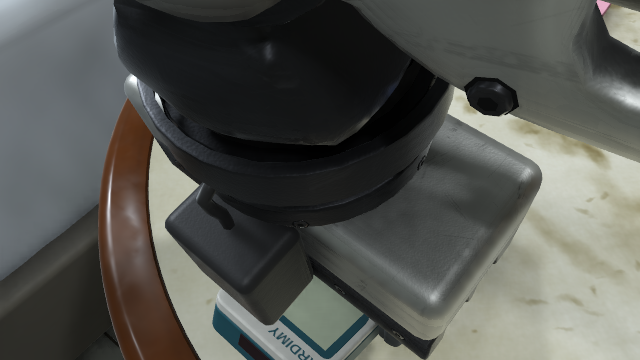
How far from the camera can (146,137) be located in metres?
0.368

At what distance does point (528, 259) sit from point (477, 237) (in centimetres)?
21.7

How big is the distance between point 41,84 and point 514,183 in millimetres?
532

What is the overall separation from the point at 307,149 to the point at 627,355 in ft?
0.850

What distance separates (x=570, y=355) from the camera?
280 millimetres

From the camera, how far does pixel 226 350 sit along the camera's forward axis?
27.8 centimetres

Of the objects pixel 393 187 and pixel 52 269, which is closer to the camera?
pixel 393 187

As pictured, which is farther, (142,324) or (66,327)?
(66,327)

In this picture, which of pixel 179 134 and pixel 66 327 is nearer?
pixel 179 134

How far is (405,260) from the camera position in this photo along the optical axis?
4.67 inches

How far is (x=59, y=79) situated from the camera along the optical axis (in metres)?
0.548

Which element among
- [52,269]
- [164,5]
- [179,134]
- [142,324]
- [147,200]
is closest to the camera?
[164,5]

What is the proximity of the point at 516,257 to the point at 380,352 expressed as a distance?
102 millimetres

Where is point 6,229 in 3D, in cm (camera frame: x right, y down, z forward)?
(-33.0, 5.2, 56.4)

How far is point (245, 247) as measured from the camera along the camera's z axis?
0.436 ft

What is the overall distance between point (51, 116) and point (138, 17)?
0.536m

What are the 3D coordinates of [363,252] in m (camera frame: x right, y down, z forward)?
(0.010, 0.016, 0.121)

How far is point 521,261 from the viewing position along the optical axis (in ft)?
1.032

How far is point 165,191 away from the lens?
0.341m

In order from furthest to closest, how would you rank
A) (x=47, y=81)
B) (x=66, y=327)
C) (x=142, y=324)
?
1. (x=66, y=327)
2. (x=47, y=81)
3. (x=142, y=324)

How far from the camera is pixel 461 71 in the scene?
0.058 meters

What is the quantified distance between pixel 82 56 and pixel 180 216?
48.7 cm

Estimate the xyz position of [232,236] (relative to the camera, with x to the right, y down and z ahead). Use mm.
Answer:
(-22, 14, 135)
